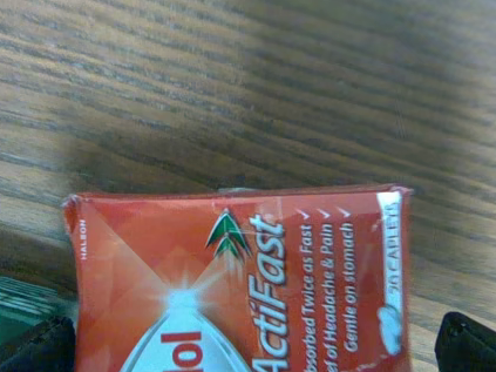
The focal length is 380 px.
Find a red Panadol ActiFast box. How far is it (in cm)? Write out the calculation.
Position in the image: (239, 283)
Opposite edges: (80, 304), (406, 298)
Apparent size = √((406 − 80)² + (304 − 298)²) = 326 px
True size ≈ 7.7 cm
Depth = focal length × true size ÷ apparent size = 380 × 7.7 ÷ 326 = 9.0 cm
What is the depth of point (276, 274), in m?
0.088
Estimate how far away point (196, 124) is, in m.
0.122
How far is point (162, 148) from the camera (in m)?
0.121
